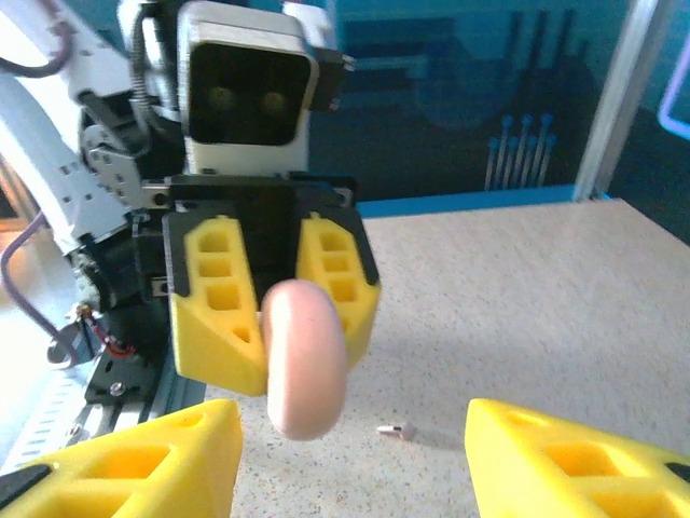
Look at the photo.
How far does the spot at pixel (249, 160) lie from the point of view of this shot? Report lengths in centimeters. Tell me briefly. Around 18.6cm.
How far does the spot at pixel (425, 25) lie from the point of view of this shot? Report lengths in centimeters. Tell me briefly. Around 64.9cm.
How far does the spot at pixel (358, 327) lie from the point of view of this shot? Report lengths in centimeters. Tell me briefly. Around 14.5cm.
How far does the spot at pixel (321, 62) lie from the point of view of this shot? Report lengths in centimeters. Tell me briefly. Around 15.3cm.
